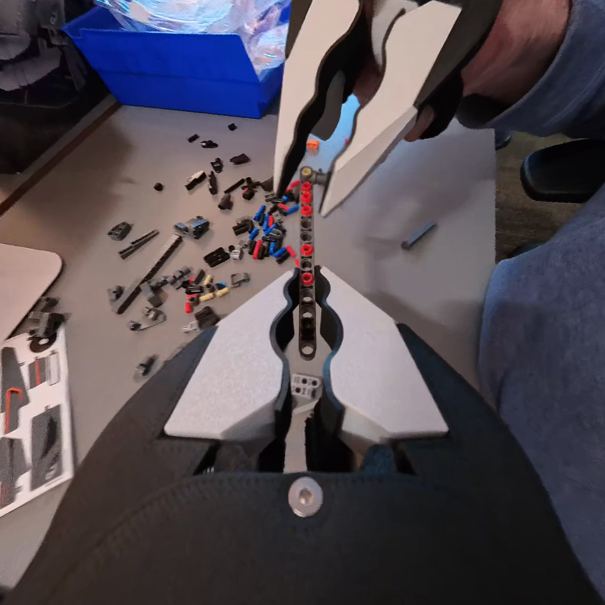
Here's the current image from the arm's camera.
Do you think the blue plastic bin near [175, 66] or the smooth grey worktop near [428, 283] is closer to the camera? The smooth grey worktop is in front.
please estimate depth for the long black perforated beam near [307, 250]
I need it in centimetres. Roughly 13.8 centimetres.
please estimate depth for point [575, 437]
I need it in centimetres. 14.4 centimetres from the camera.
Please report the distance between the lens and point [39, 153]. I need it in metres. Roughly 0.429 metres.
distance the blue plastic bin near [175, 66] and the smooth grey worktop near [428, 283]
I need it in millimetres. Approximately 442 millimetres.
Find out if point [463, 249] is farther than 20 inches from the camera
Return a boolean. False
